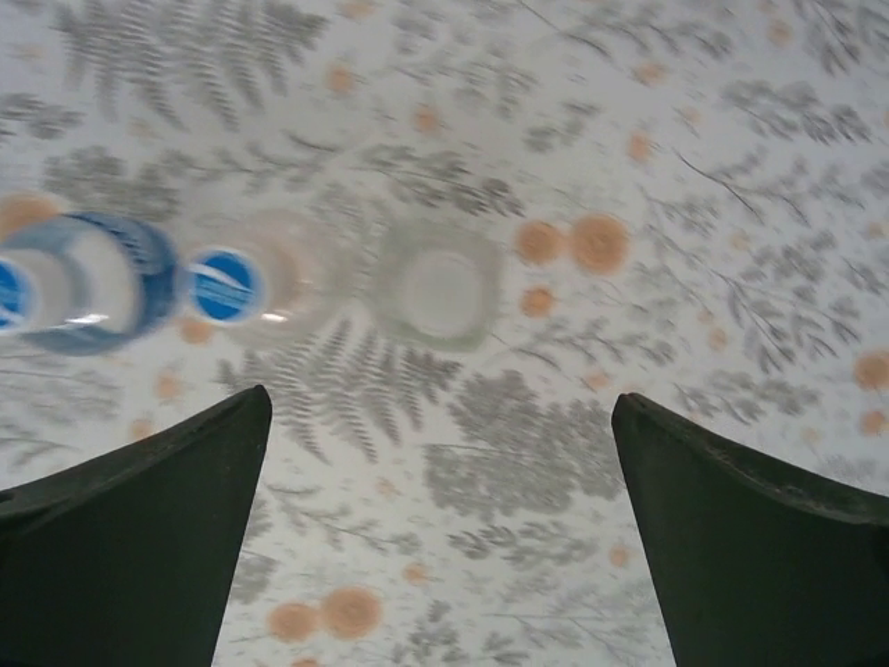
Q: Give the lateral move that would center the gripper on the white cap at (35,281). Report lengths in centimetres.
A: left by 14 cm
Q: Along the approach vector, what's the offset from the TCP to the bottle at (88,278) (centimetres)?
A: 7 cm
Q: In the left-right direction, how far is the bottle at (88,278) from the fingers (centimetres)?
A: left by 14 cm
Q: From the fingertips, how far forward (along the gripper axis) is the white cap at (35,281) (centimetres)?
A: 5 cm
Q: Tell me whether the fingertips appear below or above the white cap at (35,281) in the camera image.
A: below
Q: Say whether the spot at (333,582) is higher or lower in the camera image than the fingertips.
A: lower
